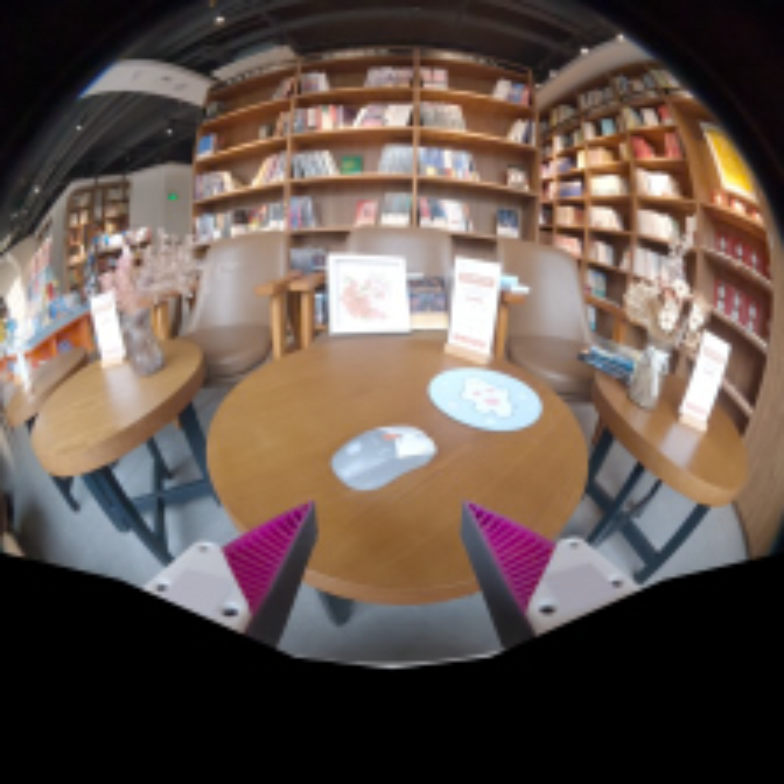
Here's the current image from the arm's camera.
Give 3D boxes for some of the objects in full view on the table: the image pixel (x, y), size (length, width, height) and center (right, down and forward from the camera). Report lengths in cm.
1. grey computer mouse: [372, 460]; [11.4, 5.3, 3.5]; [-0.7, 7.5, 35.2] cm

